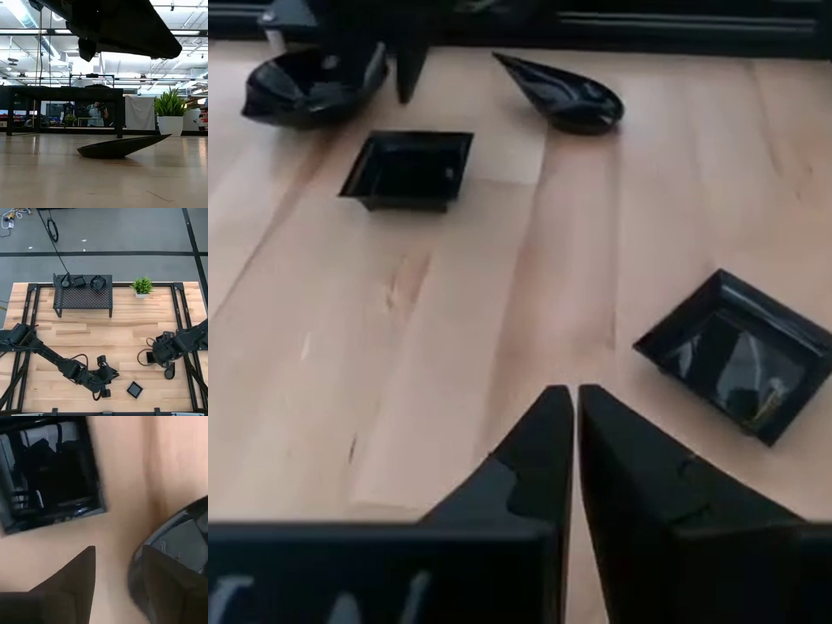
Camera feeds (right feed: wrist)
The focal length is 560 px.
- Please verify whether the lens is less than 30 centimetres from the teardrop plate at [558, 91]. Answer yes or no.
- No
